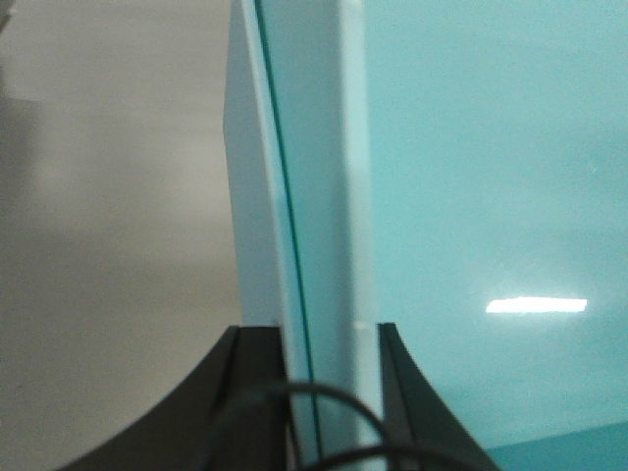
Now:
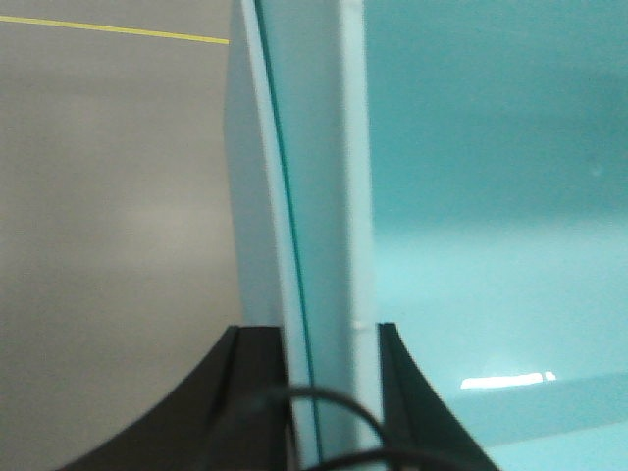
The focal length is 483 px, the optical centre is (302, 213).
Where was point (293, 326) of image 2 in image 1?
[293, 327]
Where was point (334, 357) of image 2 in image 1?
[335, 360]
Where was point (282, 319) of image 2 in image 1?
[281, 320]
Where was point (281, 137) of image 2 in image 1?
[281, 136]
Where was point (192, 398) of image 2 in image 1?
on the gripper
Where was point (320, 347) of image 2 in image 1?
[321, 349]
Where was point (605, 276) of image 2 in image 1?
[607, 275]
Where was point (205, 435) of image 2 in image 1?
on the gripper
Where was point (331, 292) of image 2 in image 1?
[332, 294]
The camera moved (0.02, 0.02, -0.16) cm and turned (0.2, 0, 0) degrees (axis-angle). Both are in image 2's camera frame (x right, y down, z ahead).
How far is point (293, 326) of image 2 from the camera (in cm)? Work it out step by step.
Same point in image 1: (293, 327)
Lens distortion: small
With the camera's turn undone = (293, 327) rotated by (-0.2, 0, 0) degrees = (293, 329)
Disparity in y = 329 - 326 = 3 px, too small to triangulate
Depth by eye ≈ 9.6 cm
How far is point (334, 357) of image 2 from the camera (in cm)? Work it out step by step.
Same point in image 1: (335, 360)
Lens distortion: small
With the camera's turn undone = (335, 360) rotated by (-0.2, 0, 0) degrees = (335, 362)
Disparity in y = 362 - 357 = 5 px, too small to triangulate
Depth by eye ≈ 8.3 cm
